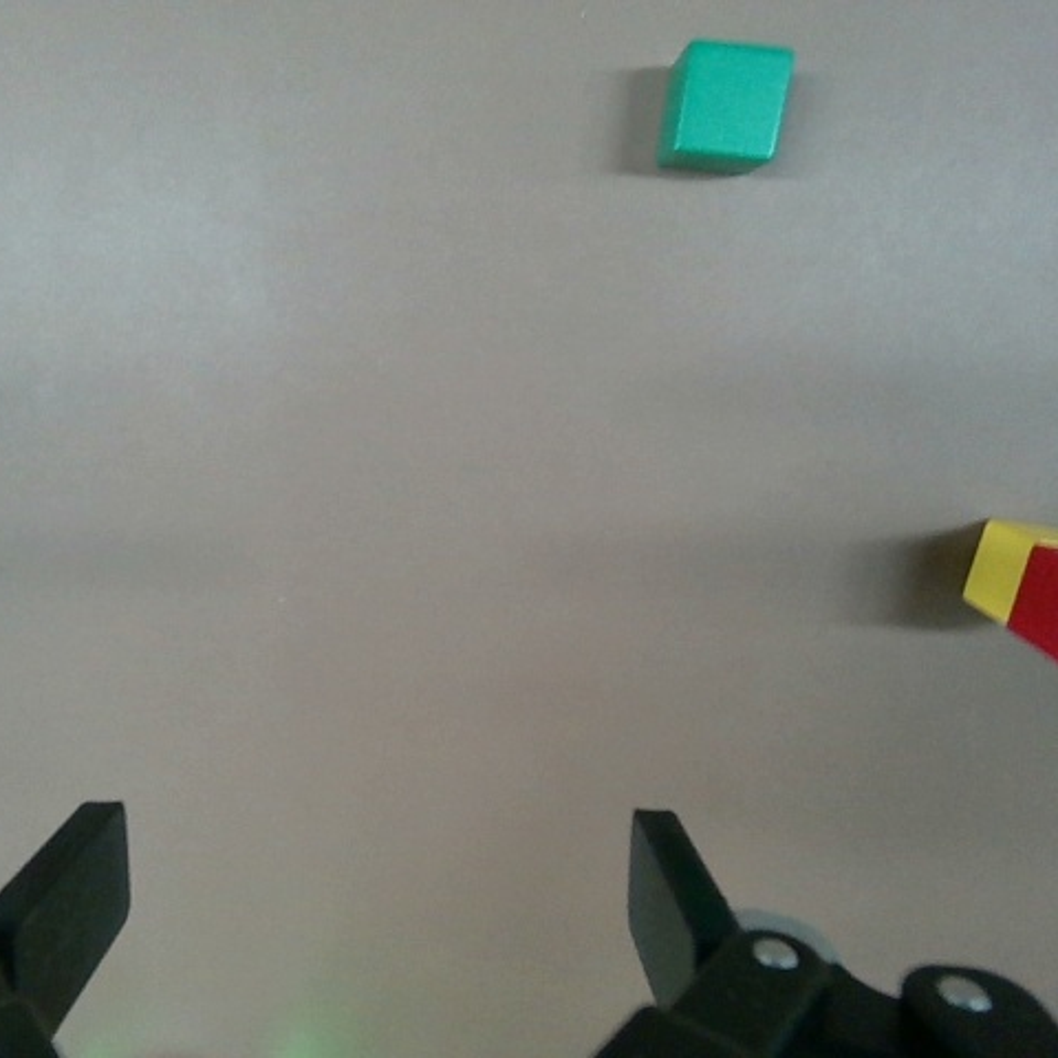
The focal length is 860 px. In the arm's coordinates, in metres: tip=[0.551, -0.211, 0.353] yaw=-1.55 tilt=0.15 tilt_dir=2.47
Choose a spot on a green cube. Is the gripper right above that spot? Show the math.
Green cube: at (724, 111)
Where the gripper would land: (473, 521)
Gap right in the picture ≈ 0.124 m
Gap up in the picture ≈ 0.210 m
Picture right, in the arm's axes = (cos(yaw), sin(yaw)) = (cos(-1.55), sin(-1.55)) = (0.021, -1.000)
Picture up, in the arm's axes = (-sin(yaw), cos(yaw)) = (1.000, 0.021)
Move = gap right * picture right + gap up * picture up = 0.124 * (0.021, -1.000) + 0.210 * (1.000, 0.021) = (0.213, -0.120) m
Target = tip + move = (0.551, -0.211) + (0.213, -0.120) = (0.764, -0.331) m
Length of the move = sqrt(0.213^2 + (-0.120)^2) = 0.244 m
Lined up (within 0.02 m)? 0.244 >= 0.02, so no
